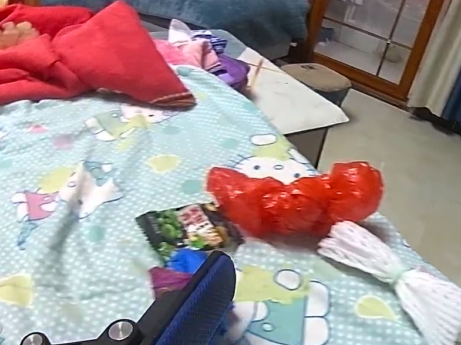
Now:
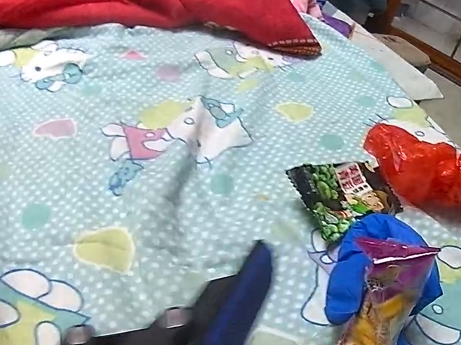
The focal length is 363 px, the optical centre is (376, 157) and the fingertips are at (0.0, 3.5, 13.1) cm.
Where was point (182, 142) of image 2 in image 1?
[64, 203]
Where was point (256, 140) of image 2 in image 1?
[126, 193]
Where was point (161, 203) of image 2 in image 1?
[47, 253]
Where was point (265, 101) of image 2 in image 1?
[138, 158]
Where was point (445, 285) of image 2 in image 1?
[279, 305]
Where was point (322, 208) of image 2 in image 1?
[166, 246]
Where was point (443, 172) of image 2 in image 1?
[267, 205]
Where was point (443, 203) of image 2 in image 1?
[282, 231]
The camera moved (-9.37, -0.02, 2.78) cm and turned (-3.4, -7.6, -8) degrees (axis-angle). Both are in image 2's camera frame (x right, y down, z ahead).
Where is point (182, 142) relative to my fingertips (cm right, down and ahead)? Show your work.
In image 1: (64, 203)
Lens distortion: too large to triangulate
Depth by eye ≈ 21.0 cm
Right of the camera ≈ -12.6 cm
Down from the camera ≈ -1.0 cm
Offset = (right, down, depth) − fingertips = (-12.6, -1.0, 21.0) − (0.0, 3.5, 13.1) = (-12.6, -4.5, 7.9) cm
Would closing now pinch that exact spot? no
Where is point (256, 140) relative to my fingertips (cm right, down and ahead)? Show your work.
In image 1: (126, 193)
Lens distortion: too large to triangulate
Depth by eye ≈ 25.7 cm
Right of the camera ≈ -8.9 cm
Down from the camera ≈ -1.3 cm
Offset = (right, down, depth) − fingertips = (-8.9, -1.3, 25.7) − (0.0, 3.5, 13.1) = (-8.9, -4.8, 12.6) cm
Would closing now pinch that exact spot? no
